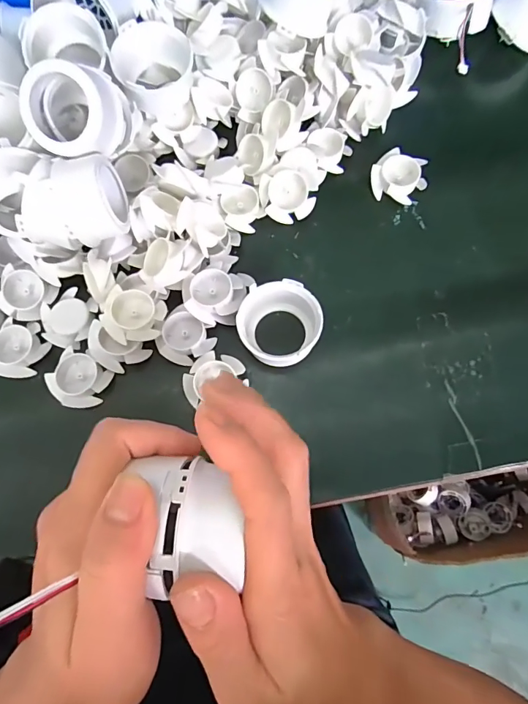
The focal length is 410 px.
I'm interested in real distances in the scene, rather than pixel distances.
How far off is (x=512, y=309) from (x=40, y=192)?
1.016 ft

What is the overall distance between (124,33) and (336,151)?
0.545 ft

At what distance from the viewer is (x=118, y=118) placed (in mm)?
256

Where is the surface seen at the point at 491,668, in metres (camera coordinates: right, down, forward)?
(0.473, 0.656, 0.856)

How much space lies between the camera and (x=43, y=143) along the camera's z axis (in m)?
0.244

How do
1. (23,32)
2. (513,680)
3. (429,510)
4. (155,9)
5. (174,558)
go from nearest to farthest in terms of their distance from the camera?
(174,558) → (23,32) → (155,9) → (429,510) → (513,680)

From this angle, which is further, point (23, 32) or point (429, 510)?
point (429, 510)

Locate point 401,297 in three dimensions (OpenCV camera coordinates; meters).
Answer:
(0.097, -0.039, 0.293)

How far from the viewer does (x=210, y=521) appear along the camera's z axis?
0.154 m

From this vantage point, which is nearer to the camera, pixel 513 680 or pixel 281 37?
pixel 281 37

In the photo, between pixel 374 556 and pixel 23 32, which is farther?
pixel 374 556

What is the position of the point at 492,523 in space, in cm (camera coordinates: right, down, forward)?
(43.0, 32.3, 77.6)

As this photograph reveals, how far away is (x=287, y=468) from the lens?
0.169 metres

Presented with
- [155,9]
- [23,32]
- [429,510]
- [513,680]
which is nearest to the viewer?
[23,32]

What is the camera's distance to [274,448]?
0.167m

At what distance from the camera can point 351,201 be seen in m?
0.316

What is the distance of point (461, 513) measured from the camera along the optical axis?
771mm

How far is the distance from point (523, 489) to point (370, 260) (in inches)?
30.67

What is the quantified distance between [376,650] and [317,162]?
0.308 m

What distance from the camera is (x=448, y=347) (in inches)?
11.03

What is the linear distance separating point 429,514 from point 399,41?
2.384 feet

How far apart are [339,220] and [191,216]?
11.4 centimetres

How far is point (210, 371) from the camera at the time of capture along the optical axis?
10.98 inches
